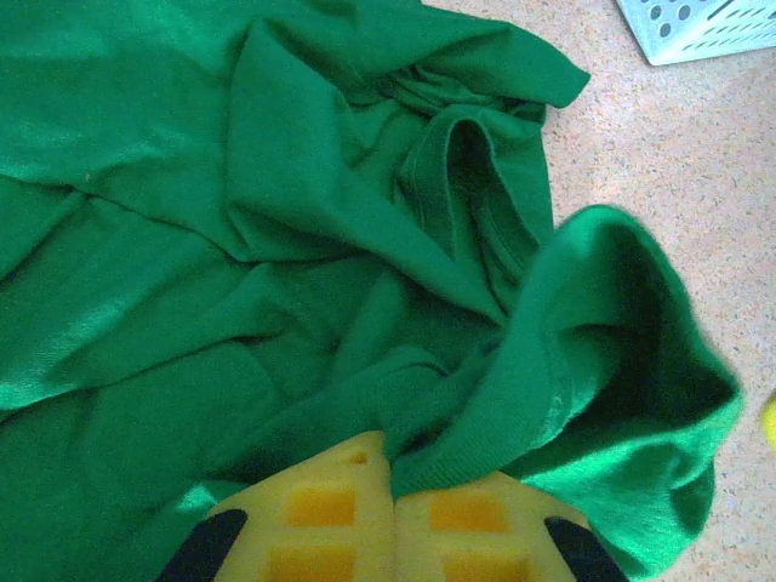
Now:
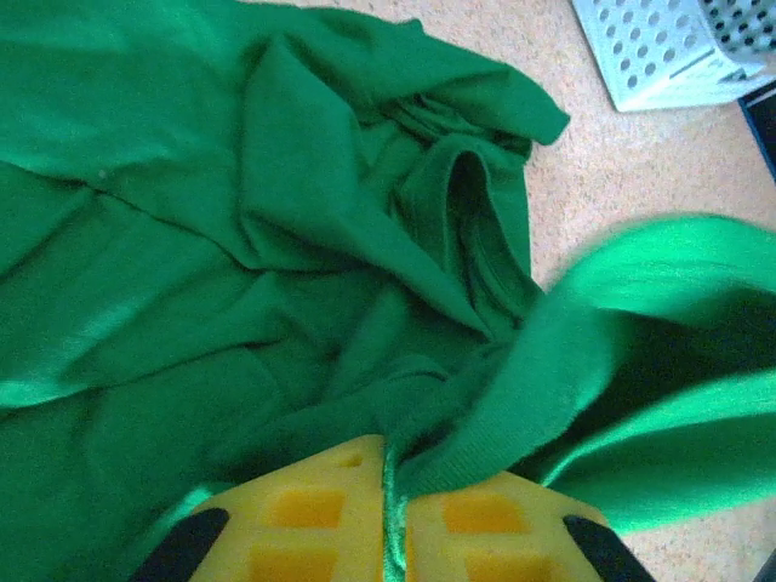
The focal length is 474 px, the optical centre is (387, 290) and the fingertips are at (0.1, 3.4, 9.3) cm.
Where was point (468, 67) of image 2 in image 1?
[462, 31]
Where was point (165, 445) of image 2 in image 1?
[161, 444]
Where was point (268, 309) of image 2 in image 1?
[261, 302]
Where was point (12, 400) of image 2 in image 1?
[5, 402]
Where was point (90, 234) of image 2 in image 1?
[82, 237]
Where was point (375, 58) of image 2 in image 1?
[360, 33]
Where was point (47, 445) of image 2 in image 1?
[43, 446]
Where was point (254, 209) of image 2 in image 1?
[239, 201]
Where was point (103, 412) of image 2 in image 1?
[97, 412]
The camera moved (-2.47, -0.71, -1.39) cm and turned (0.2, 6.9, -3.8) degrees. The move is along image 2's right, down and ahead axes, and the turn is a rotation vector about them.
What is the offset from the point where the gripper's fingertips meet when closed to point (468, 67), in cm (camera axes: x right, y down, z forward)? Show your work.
Match in image 1: (462, 31)
Lens distortion: small
Without the rotation = (462, 31) rotated by (-0.2, -6.9, 3.8) degrees = (421, 40)
Shift in x = 421 - 468 = -47 px
Pixels from centre = 421 - 387 = 34 px
Depth = (focal length * move right - pixels from centre * move ahead) / shift = (474 * (-2.47) - 34 * (-1.39)) / (-47) = (-1170.78 - (-47.26)) / (-47) = -1123.52 / (-47) = 23.9 cm
Right of the camera = (x - centre x) * depth / focal length = (468 - 387) * 23.9 / 474 = 4.1 cm
Down from the camera = (y - centre y) * depth / focal length = (67 - 290) * 23.9 / 474 = -11.2 cm
From the fingertips = (right, down, depth) - fingertips = (4.1, -11.2, 23.9) - (0.1, 3.4, 9.3) = (4.0, -14.6, 14.6) cm
Between the fingers? no
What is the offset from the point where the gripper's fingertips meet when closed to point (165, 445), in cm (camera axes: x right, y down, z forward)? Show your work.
Match in image 1: (161, 444)
Lens distortion: small
Without the rotation = (161, 444) rotated by (-0.2, -6.9, 3.8) degrees = (75, 438)
Shift in x = 75 - 165 = -90 px
Pixels from centre = 75 - 387 = -312 px
Depth = (focal length * move right - pixels from centre * move ahead) / shift = (474 * (-2.47) - (-312) * (-1.39)) / (-90) = (-1170.78 - 433.68) / (-90) = -1604.46 / (-90) = 17.8 cm
Right of the camera = (x - centre x) * depth / focal length = (165 - 387) * 17.8 / 474 = -8.3 cm
Down from the camera = (y - centre y) * depth / focal length = (445 - 290) * 17.8 / 474 = 5.8 cm
From the fingertips = (right, down, depth) - fingertips = (-8.3, 5.8, 17.8) - (0.1, 3.4, 9.3) = (-8.4, 2.4, 8.5) cm
Between the fingers? no
